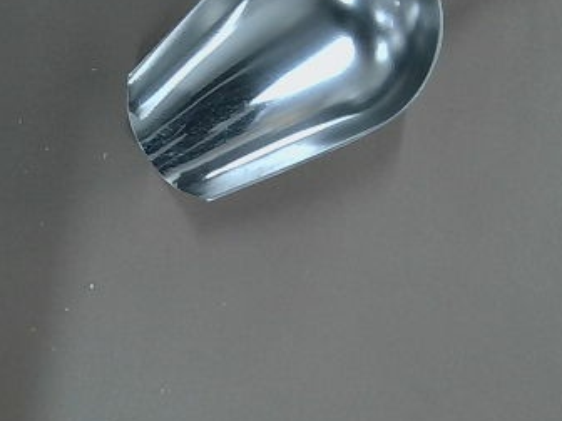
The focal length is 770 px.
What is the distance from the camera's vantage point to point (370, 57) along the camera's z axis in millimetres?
361

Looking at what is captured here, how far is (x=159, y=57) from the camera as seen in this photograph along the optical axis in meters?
0.352

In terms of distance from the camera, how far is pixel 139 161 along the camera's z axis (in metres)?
0.372

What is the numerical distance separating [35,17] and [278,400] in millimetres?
221

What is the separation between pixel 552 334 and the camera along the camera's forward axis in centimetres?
39.9

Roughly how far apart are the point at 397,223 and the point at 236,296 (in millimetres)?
87

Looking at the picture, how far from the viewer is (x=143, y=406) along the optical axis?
14.60 inches

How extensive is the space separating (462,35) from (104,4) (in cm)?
17.6

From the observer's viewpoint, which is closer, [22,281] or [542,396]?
[22,281]

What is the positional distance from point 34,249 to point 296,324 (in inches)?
5.25

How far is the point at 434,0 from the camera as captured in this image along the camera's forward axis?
0.347 m

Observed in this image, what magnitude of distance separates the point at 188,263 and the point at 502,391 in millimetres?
167

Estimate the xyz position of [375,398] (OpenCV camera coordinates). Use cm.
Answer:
(4.6, 9.2, 38.7)

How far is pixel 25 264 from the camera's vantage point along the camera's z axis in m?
0.364

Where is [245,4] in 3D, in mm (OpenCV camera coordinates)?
(-16, -93, 349)

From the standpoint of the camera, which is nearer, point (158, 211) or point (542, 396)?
point (158, 211)

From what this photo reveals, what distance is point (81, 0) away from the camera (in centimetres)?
36.8

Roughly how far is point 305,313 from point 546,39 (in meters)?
0.180

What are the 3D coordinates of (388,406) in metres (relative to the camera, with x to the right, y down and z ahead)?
(0.052, 0.096, 0.388)

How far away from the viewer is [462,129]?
0.394m

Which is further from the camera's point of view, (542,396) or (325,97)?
(542,396)
